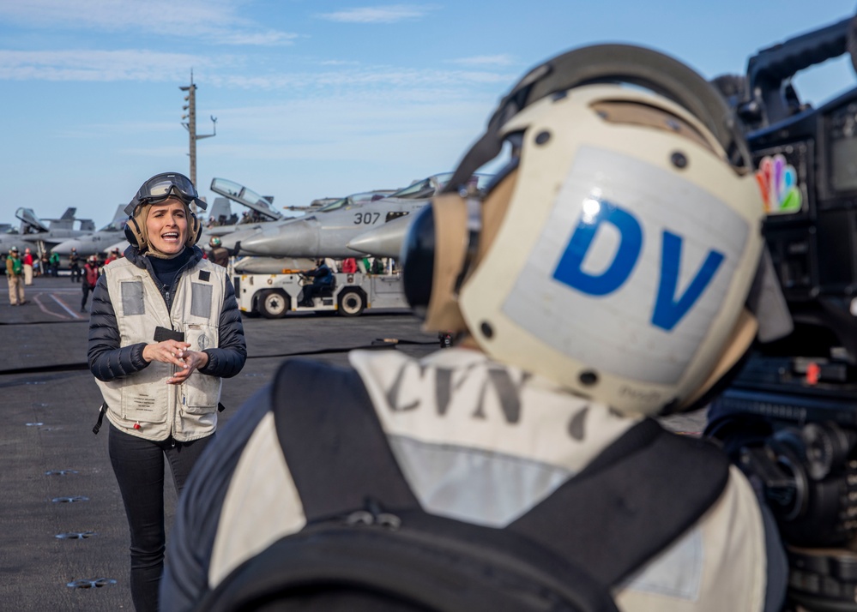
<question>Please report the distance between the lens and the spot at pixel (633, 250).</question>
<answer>278.0 cm.</answer>
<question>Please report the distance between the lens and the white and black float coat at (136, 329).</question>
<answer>493.2 cm.</answer>
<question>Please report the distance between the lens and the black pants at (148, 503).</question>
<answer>479.7 cm.</answer>
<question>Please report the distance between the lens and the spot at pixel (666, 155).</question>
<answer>280.4 cm.</answer>
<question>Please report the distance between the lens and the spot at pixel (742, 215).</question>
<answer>284.3 cm.</answer>
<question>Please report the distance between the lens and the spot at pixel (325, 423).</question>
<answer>272.1 cm.</answer>
